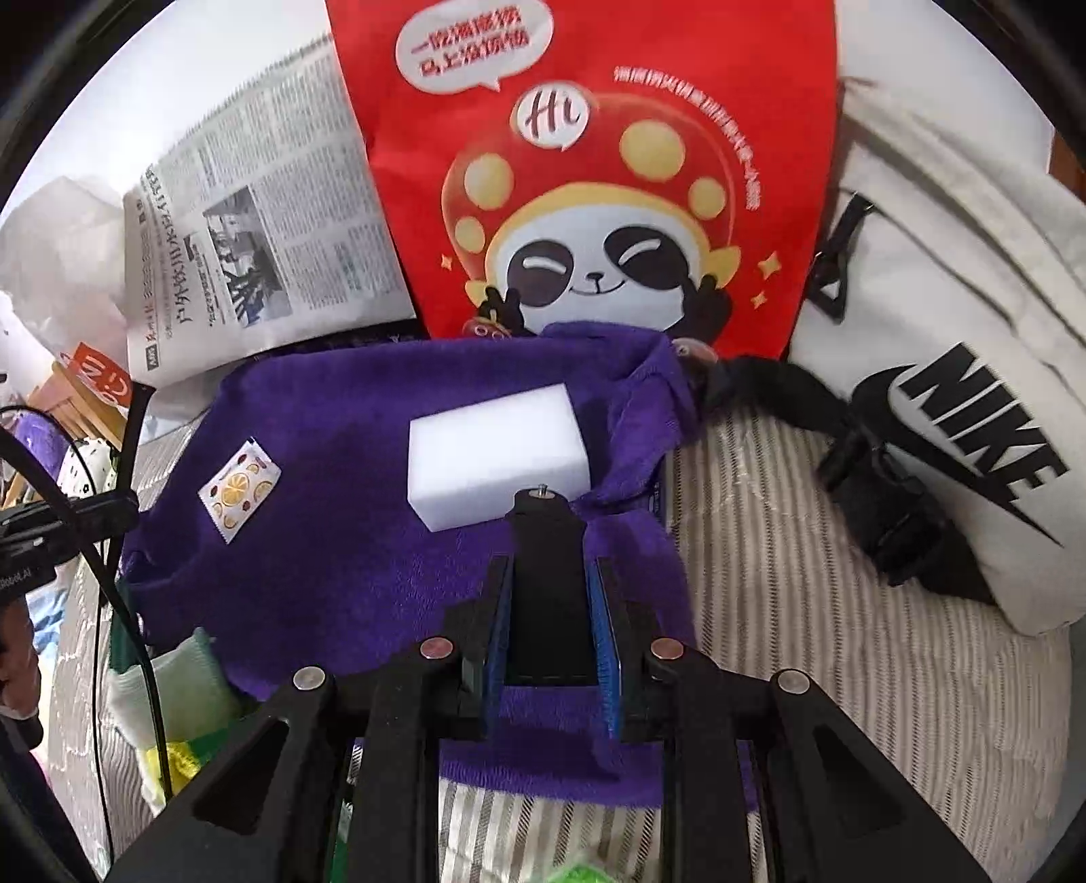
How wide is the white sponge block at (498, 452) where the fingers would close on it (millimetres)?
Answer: 54 mm
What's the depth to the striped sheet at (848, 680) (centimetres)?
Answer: 13.1 cm
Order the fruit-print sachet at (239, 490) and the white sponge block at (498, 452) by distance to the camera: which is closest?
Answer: the white sponge block
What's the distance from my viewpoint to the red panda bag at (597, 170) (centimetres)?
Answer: 15.4 cm
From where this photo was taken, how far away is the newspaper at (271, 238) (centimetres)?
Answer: 19.8 cm
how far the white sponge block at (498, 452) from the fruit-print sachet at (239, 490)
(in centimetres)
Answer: 19.8 cm
